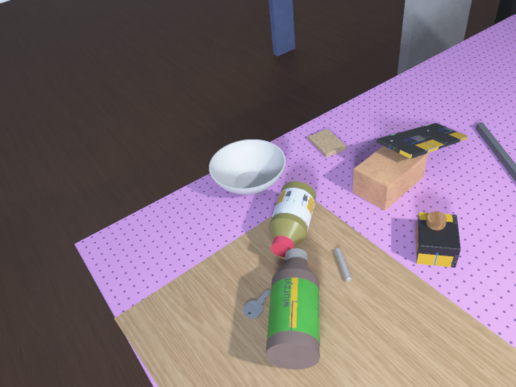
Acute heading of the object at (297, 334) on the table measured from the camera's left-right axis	85 degrees
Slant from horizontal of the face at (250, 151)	52 degrees
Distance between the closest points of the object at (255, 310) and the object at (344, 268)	0.100m
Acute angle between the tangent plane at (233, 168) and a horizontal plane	42 degrees
